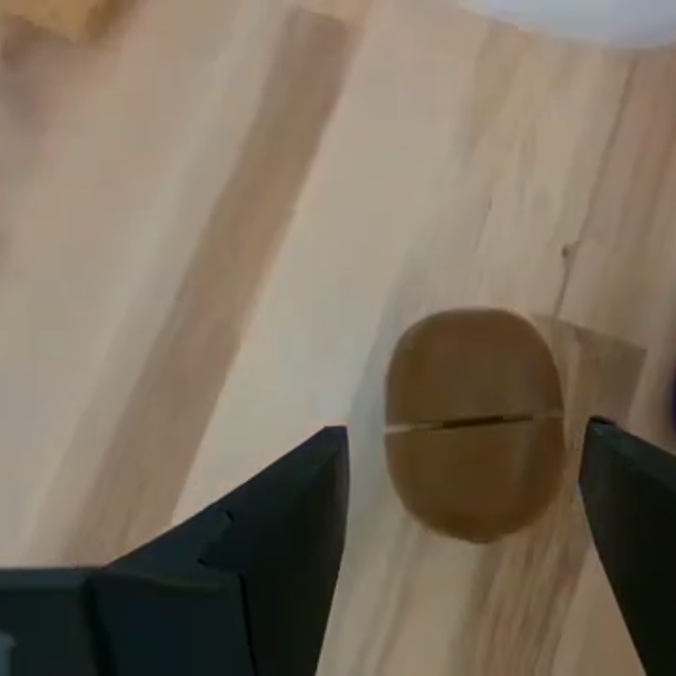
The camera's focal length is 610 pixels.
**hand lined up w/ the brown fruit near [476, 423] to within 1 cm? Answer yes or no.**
no

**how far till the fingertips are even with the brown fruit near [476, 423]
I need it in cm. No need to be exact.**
5

